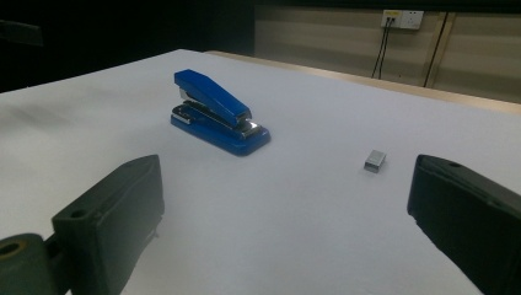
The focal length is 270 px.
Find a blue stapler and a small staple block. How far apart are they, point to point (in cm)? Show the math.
Blue stapler: at (211, 116), depth ≈ 29.9 cm
Small staple block: at (376, 156), depth ≈ 24.9 cm
Gap across the image ≈ 16.8 cm
Depth gap = 29.9 - 24.9 = 5.0 cm
Distance = √(gap across the image² + depth gap²) = √(16.8² + 5.0²) = 17.5 cm
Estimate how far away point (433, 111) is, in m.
0.339
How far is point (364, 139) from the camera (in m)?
0.289
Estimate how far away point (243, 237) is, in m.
0.186
